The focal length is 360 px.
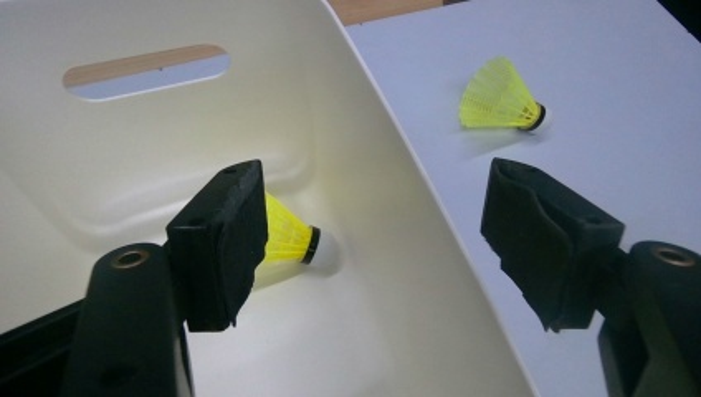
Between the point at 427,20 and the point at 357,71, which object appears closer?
the point at 357,71

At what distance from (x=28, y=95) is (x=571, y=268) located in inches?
9.35

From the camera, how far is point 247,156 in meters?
0.274

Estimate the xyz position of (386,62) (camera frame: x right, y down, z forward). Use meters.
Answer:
(0.035, -0.136, 0.357)

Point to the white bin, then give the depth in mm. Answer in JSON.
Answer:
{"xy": [166, 141], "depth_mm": 235}

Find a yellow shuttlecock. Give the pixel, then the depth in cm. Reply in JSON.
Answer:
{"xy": [290, 237], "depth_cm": 23.9}

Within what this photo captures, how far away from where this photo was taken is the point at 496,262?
0.939ft

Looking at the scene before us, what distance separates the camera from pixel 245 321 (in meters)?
0.240

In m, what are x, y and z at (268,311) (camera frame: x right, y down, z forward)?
(-0.056, 0.077, 0.244)

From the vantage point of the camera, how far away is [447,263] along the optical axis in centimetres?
13.9

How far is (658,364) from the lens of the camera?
0.052 metres

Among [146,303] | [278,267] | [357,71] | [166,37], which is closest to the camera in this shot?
[146,303]

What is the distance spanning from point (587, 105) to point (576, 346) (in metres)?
0.246

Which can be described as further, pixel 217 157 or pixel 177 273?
pixel 217 157

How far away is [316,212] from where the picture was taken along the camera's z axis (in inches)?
10.93

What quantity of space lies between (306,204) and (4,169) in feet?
0.573

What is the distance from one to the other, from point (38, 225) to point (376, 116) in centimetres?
20.5

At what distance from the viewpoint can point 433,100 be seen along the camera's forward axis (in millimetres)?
346

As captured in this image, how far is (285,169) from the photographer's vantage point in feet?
0.939
